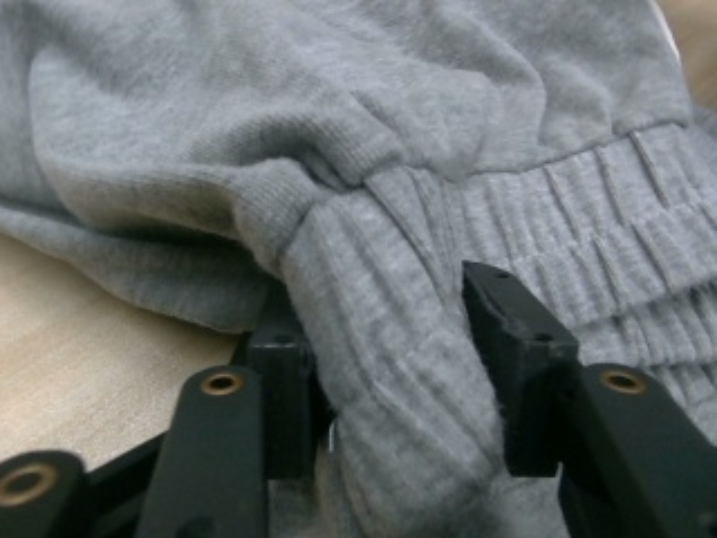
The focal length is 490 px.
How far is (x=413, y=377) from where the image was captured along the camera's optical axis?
0.239 ft

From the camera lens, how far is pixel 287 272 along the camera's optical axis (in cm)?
7.7

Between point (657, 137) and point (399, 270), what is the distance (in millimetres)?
96

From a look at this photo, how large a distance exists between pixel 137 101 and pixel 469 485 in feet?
0.29

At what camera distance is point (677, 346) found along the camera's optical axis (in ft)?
0.37

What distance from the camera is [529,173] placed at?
12.0cm

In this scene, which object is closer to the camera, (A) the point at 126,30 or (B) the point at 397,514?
(B) the point at 397,514

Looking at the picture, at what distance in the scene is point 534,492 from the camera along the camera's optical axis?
0.277ft

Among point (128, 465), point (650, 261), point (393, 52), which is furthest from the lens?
point (393, 52)

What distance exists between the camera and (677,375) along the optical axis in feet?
0.38

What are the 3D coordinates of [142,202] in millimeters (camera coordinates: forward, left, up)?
(83, 37, 11)

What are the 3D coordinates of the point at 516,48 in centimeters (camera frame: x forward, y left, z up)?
(15.6, -5.0, 7.1)

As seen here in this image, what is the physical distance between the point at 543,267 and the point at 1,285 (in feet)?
0.41

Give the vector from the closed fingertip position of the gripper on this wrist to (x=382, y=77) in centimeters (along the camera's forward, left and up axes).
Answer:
(1.1, 0.2, 5.7)

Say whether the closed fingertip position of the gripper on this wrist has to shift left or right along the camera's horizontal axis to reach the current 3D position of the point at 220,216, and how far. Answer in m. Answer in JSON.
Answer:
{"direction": "left", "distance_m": 0.031}

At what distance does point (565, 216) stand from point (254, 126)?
75 millimetres

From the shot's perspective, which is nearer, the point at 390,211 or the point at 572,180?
the point at 390,211

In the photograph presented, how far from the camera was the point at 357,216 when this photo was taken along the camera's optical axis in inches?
3.25

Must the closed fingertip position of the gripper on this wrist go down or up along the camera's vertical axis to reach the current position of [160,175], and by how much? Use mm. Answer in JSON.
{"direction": "up", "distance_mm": 23}

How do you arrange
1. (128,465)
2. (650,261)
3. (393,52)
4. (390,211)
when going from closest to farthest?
1. (128,465)
2. (390,211)
3. (650,261)
4. (393,52)

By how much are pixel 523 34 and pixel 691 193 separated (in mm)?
72

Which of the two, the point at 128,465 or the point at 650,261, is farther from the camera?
the point at 650,261

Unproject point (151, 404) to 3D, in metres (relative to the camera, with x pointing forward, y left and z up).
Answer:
(0.105, 0.045, -0.030)

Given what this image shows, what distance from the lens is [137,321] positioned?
3.86 inches

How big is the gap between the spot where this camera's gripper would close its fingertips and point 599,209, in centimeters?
5.4

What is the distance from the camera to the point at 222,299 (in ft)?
0.31
